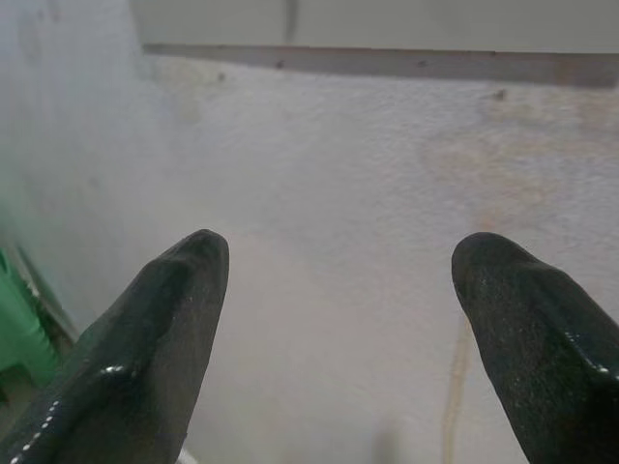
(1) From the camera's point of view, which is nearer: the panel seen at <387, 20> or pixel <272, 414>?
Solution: panel seen at <387, 20>
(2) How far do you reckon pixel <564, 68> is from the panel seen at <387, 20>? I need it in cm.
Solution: 6.6
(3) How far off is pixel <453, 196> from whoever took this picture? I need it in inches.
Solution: 6.7
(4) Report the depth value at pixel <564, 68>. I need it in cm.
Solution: 12.5
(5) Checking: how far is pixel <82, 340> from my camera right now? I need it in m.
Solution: 0.060
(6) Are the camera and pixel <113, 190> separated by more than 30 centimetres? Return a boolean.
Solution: True
